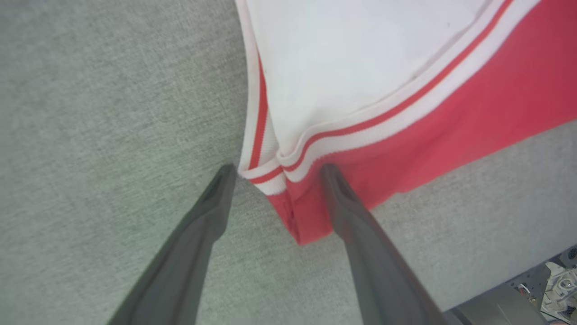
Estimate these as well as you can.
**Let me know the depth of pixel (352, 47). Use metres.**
The depth is 0.090 m.

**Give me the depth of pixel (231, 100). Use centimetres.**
Approximately 9.5 cm.

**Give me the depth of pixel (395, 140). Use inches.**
Its depth is about 4.0 in.

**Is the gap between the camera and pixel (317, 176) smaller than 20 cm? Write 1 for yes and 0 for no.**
1

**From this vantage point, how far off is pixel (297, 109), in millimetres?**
That's 94 mm.

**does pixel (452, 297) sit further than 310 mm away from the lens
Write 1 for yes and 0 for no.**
0

